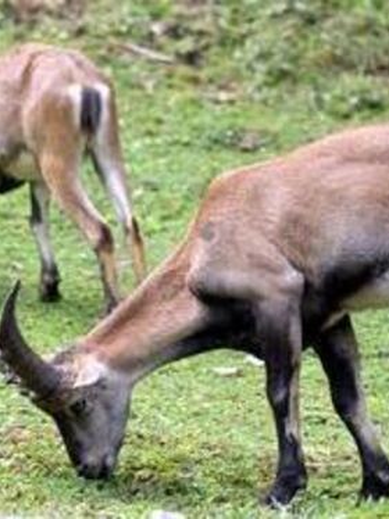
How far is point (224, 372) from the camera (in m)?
23.937
